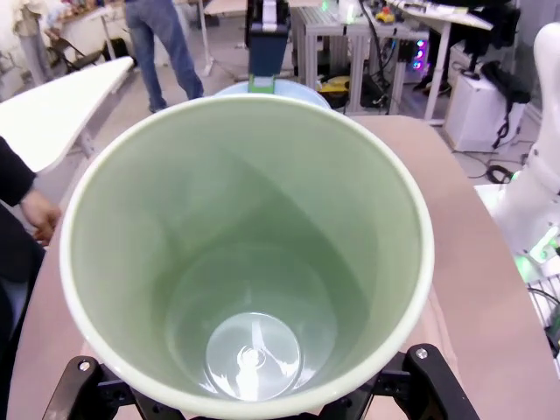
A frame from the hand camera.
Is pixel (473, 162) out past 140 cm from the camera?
Yes.
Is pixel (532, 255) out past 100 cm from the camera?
No.
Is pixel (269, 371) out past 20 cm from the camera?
No.
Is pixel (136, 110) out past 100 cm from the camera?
Yes.
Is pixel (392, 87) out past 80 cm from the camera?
Yes.
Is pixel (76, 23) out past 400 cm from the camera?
No.
